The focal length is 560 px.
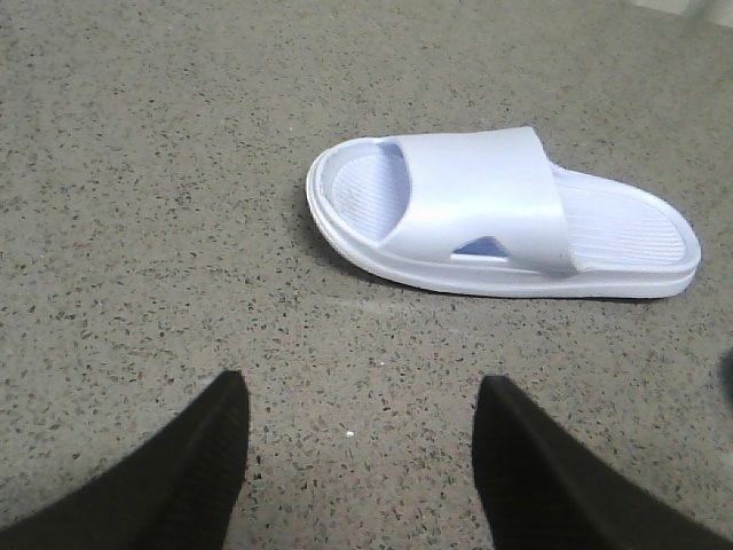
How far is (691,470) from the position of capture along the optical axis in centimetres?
27.9

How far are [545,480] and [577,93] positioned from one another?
451 mm

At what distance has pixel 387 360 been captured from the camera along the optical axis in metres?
0.267

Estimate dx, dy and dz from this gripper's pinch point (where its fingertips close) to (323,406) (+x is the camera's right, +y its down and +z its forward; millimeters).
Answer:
(-19, 33, 128)

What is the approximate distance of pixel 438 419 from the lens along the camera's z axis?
25.6 cm

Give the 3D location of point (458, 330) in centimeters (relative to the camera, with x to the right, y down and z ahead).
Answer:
(4.7, 4.0, 28.8)

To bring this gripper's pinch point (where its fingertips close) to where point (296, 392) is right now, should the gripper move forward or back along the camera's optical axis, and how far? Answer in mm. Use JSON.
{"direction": "forward", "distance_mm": 129}

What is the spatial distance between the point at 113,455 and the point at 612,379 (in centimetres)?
23.9

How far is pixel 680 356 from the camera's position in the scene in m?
0.323

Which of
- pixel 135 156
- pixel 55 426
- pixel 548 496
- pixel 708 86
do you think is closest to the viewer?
pixel 548 496

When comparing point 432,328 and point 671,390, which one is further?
point 671,390

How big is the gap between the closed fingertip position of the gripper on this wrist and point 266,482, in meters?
0.124

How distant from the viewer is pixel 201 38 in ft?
1.231

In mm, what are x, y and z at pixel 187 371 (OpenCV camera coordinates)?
(-75, 50, 237)

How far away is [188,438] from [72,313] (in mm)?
182

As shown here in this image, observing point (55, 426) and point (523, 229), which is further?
point (523, 229)

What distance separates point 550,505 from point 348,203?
221mm

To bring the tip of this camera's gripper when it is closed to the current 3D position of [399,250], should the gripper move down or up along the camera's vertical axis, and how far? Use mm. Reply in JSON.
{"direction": "up", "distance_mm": 34}

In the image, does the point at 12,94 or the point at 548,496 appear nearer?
the point at 548,496

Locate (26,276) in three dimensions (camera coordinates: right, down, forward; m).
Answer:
(-0.145, 0.010, 0.242)

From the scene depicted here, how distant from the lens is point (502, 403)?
0.099 metres

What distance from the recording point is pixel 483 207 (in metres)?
0.271

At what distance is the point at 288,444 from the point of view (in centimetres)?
23.1

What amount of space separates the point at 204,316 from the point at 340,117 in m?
0.172

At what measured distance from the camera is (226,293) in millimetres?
265

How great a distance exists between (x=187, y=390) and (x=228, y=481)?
14.6cm

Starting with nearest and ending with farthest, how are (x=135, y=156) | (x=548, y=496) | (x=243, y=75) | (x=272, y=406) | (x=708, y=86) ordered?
(x=548, y=496) → (x=272, y=406) → (x=135, y=156) → (x=243, y=75) → (x=708, y=86)
